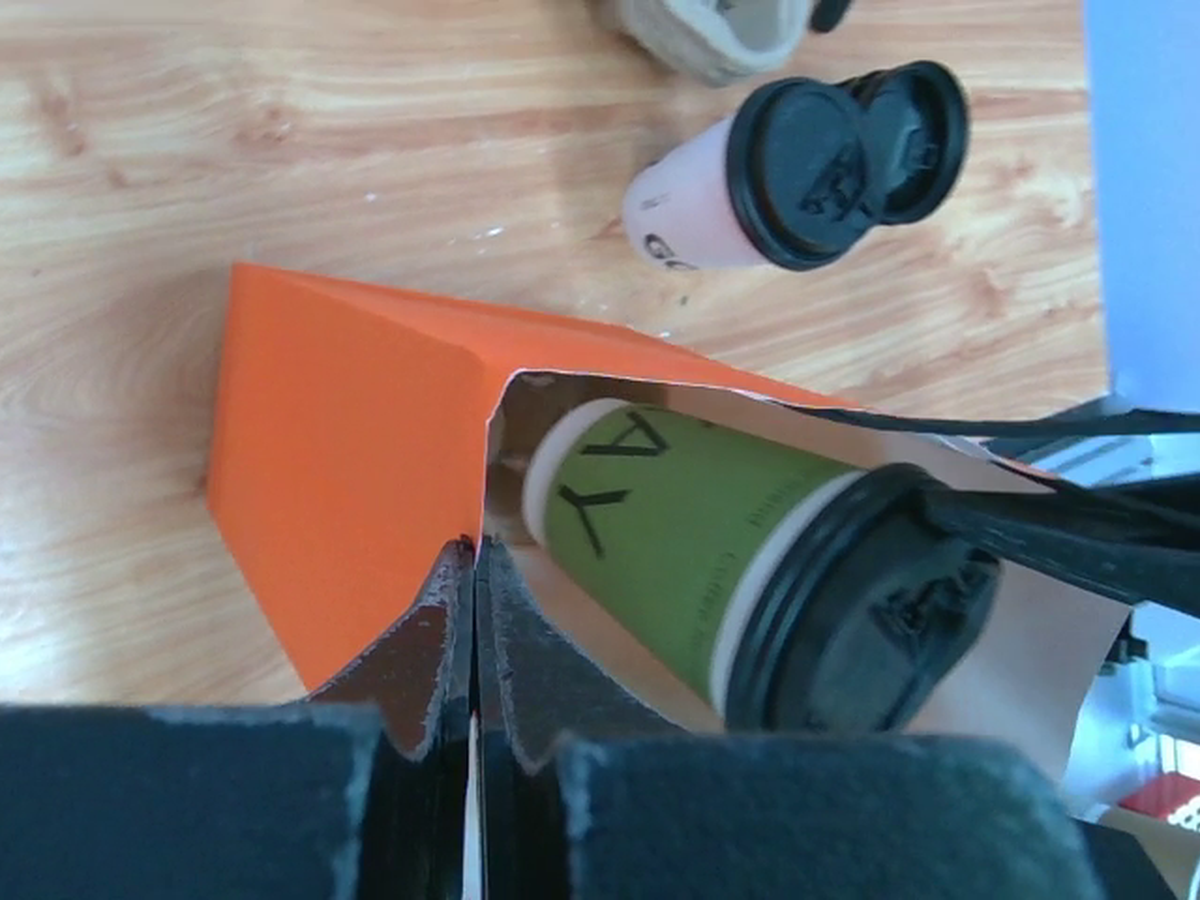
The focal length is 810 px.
**Question:** Locate the whitish coffee cup with one point. If something is missing from the image, reply null.
**Answer:** column 687, row 203

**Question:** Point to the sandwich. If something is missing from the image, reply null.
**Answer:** null

**Question:** Where in the image do you see the olive-green coffee cup, and how far from the camera (in cm)? If something is missing from the image, reply null.
**Answer:** column 696, row 535, 21 centimeters

